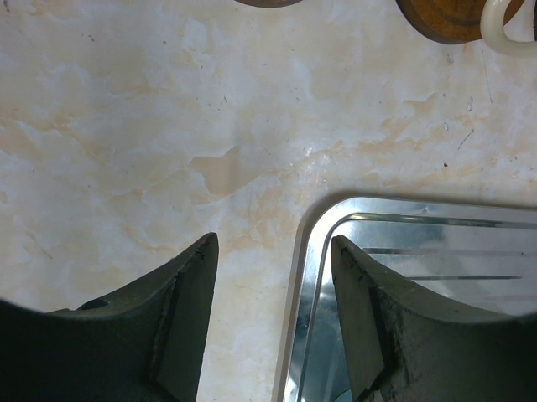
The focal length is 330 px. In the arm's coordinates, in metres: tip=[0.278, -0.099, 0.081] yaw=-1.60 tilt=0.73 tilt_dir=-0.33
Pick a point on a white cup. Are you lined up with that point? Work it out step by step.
White cup: at (517, 48)
Going straight down, the gripper lands at: (249, 213)
Gap right in the picture: about 0.126 m
Gap up in the picture: about 0.092 m
Picture right, in the arm's axes = (cos(yaw), sin(yaw)) = (cos(-1.60), sin(-1.60)) = (-0.029, -1.000)
Picture up, in the arm's axes = (-sin(yaw), cos(yaw)) = (1.000, -0.029)
Move = gap right * picture right + gap up * picture up = 0.126 * (-0.029, -1.000) + 0.092 * (1.000, -0.029) = (0.088, -0.129) m
Goal = tip + move = (0.278, -0.099) + (0.088, -0.129) = (0.366, -0.228) m
Distance to move = sqrt(0.088^2 + (-0.129)^2) = 0.156 m
Lined up (within 0.02 m)? 0.156 >= 0.02, so no
